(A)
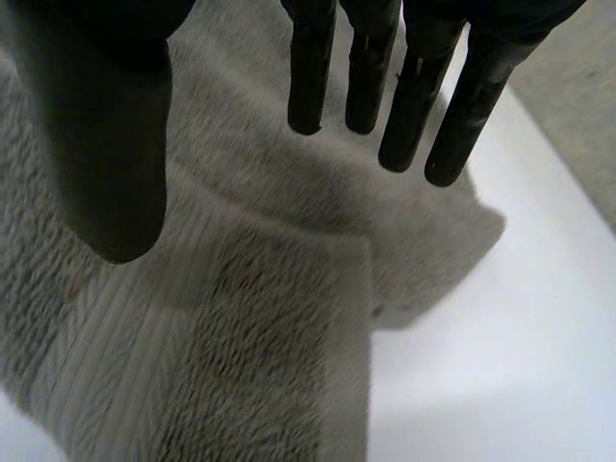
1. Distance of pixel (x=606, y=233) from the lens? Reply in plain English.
The camera is separated from pixel (x=606, y=233) by 51.9 cm.
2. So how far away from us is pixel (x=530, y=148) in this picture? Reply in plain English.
Measured from the camera, pixel (x=530, y=148) is 57.3 cm away.
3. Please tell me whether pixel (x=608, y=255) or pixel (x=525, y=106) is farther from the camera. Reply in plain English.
Looking at pixel (x=608, y=255) and pixel (x=525, y=106), the one further back is pixel (x=525, y=106).
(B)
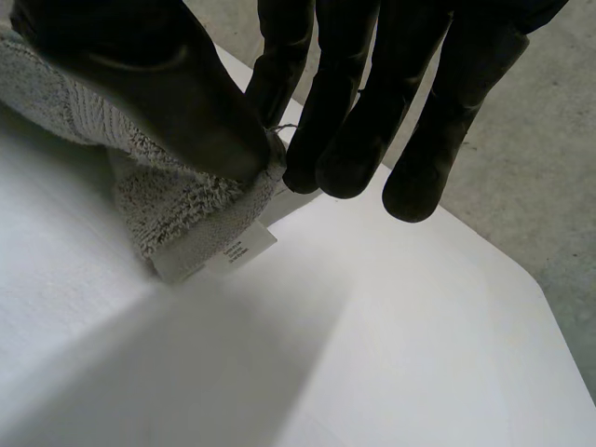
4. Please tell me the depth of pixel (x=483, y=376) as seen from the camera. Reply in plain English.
From the look of it, pixel (x=483, y=376) is 29.2 cm from the camera.
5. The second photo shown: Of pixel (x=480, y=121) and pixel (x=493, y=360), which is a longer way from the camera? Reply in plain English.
Between pixel (x=480, y=121) and pixel (x=493, y=360), the object deeper in the scene is pixel (x=480, y=121).
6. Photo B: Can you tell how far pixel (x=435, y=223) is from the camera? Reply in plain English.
The distance between the lens and pixel (x=435, y=223) is 53.3 cm.
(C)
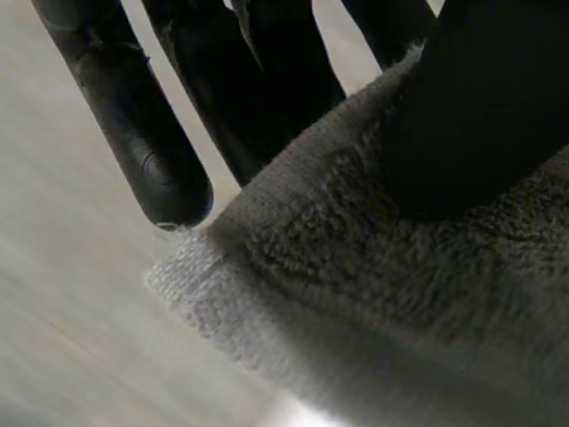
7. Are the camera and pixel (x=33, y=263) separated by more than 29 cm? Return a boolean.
True
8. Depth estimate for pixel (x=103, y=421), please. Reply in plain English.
Pixel (x=103, y=421) lies at roughly 56.2 cm from the camera.
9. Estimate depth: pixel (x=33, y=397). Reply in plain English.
The photo places pixel (x=33, y=397) at a depth of 55.0 cm.
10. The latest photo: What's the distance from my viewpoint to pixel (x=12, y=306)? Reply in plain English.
The camera sees pixel (x=12, y=306) at a depth of 53.9 cm.
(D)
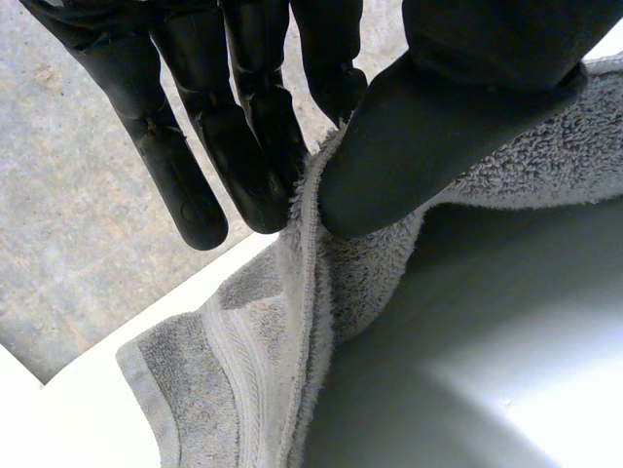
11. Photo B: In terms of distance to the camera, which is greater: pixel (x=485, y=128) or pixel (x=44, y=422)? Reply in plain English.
Of the pair pixel (x=485, y=128) and pixel (x=44, y=422), the one farther out is pixel (x=485, y=128).
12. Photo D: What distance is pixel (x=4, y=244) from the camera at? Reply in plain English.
The depth of pixel (x=4, y=244) is 62.1 cm.
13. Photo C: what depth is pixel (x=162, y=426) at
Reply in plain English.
The distance between the lens and pixel (x=162, y=426) is 57.2 cm.
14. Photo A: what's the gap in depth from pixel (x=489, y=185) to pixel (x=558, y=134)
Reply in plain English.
From the viewpoint, pixel (x=558, y=134) is farther than pixel (x=489, y=185) by approximately 13.2 cm.
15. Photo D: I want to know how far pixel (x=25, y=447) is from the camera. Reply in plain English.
Seen from the camera, pixel (x=25, y=447) lies at a depth of 44.8 cm.
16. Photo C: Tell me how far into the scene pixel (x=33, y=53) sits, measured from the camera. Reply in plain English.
Along the camera's viewing axis, pixel (x=33, y=53) is 52.4 cm out.
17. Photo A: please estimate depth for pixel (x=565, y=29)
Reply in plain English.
Along the camera's viewing axis, pixel (x=565, y=29) is 60.7 cm out.
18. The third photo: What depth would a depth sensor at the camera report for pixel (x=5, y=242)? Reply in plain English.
The depth of pixel (x=5, y=242) is 53.4 cm.
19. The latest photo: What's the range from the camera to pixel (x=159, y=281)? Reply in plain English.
In camera coordinates, pixel (x=159, y=281) has a depth of 70.8 cm.
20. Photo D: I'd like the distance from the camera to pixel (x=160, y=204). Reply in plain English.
From the look of it, pixel (x=160, y=204) is 69.2 cm from the camera.
